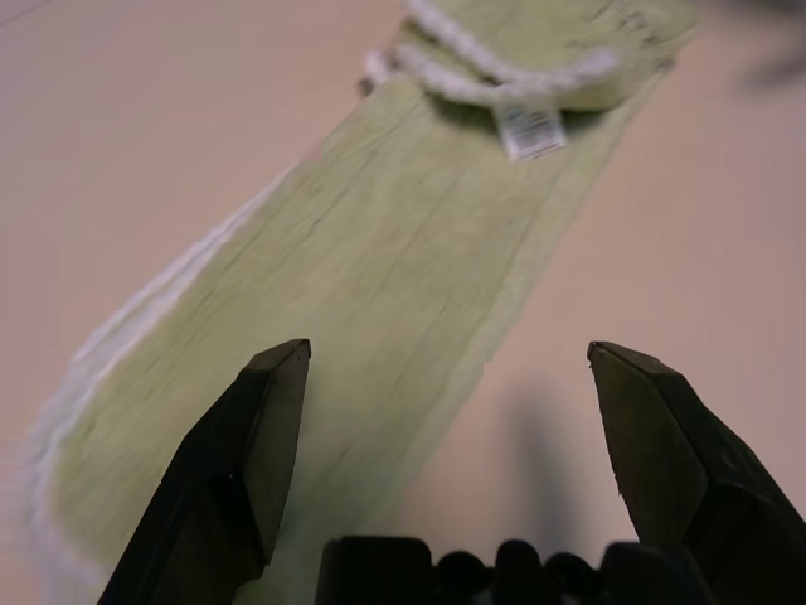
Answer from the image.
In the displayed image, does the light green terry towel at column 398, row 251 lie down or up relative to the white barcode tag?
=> down
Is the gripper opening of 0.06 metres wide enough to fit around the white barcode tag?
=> yes
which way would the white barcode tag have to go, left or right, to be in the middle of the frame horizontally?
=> left
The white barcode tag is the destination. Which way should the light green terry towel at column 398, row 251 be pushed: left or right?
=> right
